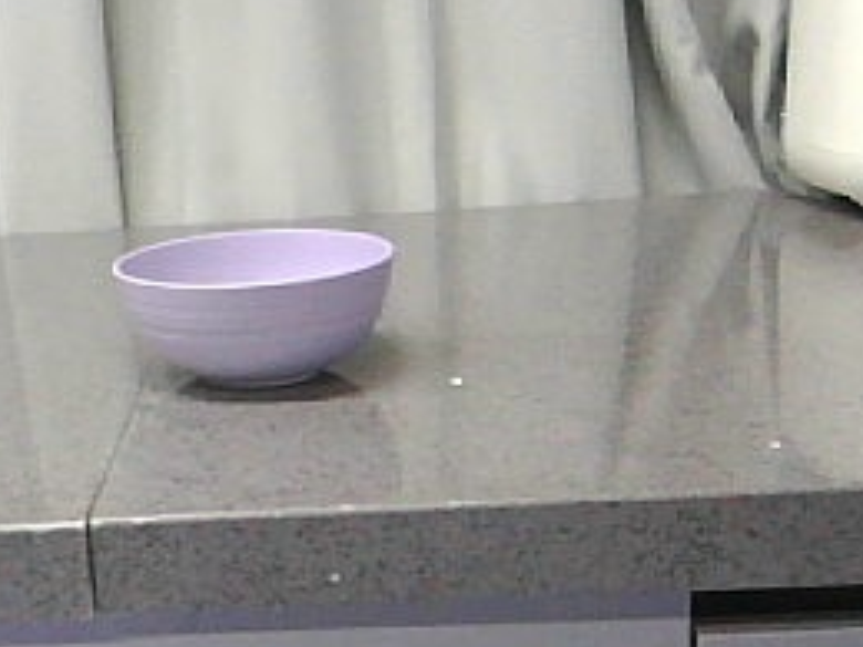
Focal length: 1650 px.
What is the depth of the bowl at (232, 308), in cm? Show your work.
Physical size ≈ 11.8 cm
Opposite edges: (124, 308), (380, 308)
Apparent size = 380 - 124 = 256 px
Depth = focal length * physical size / apparent size = 1650 * 11.8 / 256 = 76.1 cm
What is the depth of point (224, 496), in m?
0.638
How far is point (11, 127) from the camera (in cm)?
121.7
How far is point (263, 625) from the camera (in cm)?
63.9
